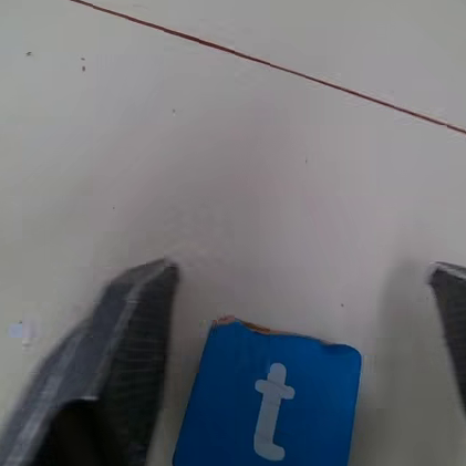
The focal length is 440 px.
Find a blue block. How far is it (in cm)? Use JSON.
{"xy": [268, 428], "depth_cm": 8.3}
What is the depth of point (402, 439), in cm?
9.2
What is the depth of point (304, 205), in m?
0.12
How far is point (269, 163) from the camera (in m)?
0.12
